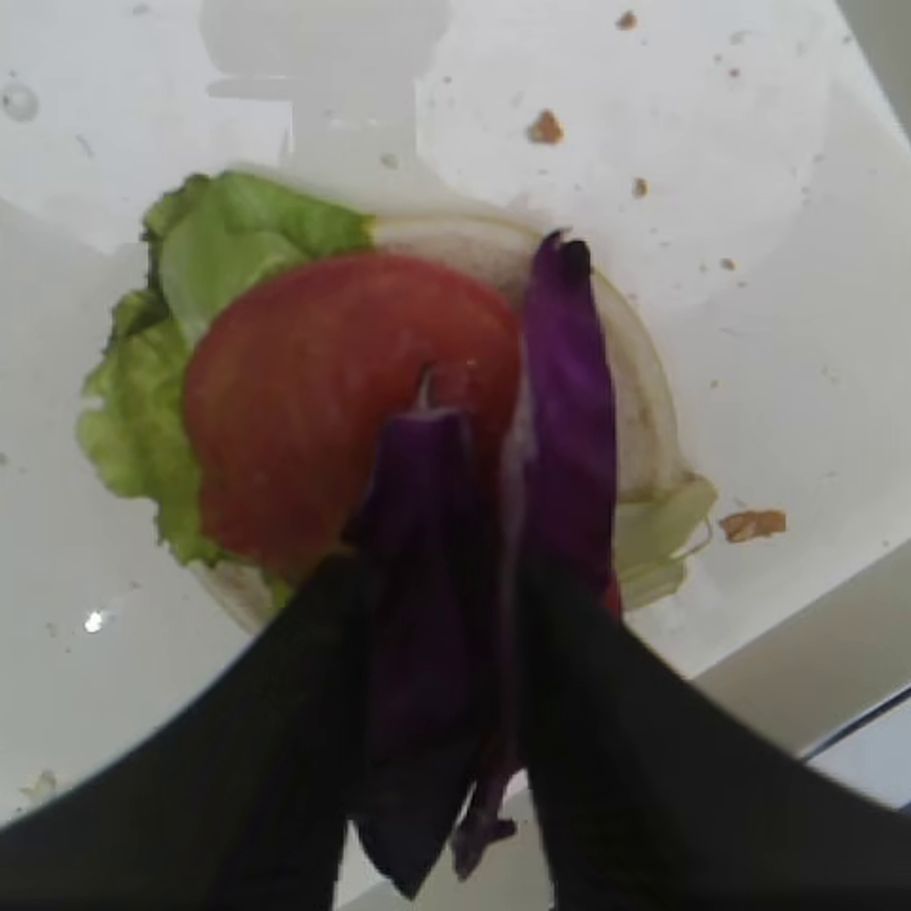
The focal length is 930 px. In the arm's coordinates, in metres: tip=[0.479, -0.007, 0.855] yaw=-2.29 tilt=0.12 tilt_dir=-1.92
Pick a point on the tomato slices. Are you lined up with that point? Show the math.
Tomato slices: pixel (333, 407)
Going straight down, the gripper lands at: (439, 598)
Gap right in the picture ≈ -0.013 m
Gap up in the picture ≈ 0.023 m
Picture right, in the arm's axes = (cos(yaw), sin(yaw)) = (cos(-2.29), sin(-2.29)) = (-0.659, -0.752)
Picture up, in the arm's axes = (-sin(yaw), cos(yaw)) = (0.752, -0.659)
Move = gap right × picture right + gap up × picture up = -0.013 × (-0.659, -0.752) + 0.023 × (0.752, -0.659) = (0.026, -0.005) m
Goal = tip + move = (0.479, -0.007) + (0.026, -0.005) = (0.505, -0.012) m
Length of the move = √(0.026² + (-0.005)²) = 0.026 m
Lined up (within 0.02 m)? 0.026 ≥ 0.02, so no
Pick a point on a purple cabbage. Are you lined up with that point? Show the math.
Purple cabbage: pixel (486, 551)
Going straight down, the gripper lands at: (439, 598)
Gap right in the picture ≈ 0.007 m
Gap up in the picture ≈ 0.005 m
Picture right, in the arm's axes = (cos(yaw), sin(yaw)) = (cos(-2.29), sin(-2.29)) = (-0.659, -0.752)
Picture up, in the arm's axes = (-sin(yaw), cos(yaw)) = (0.752, -0.659)
Move = gap right × picture right + gap up × picture up = 0.007 × (-0.659, -0.752) + 0.005 × (0.752, -0.659) = (-0.001, -0.009) m
Goal = tip + move = (0.479, -0.007) + (-0.001, -0.009) = (0.478, -0.016) m
Length of the move = √((-0.001)² + (-0.009)²) = 0.009 m
Lined up (within 0.02 m)? 0.009 < 0.02, so yes
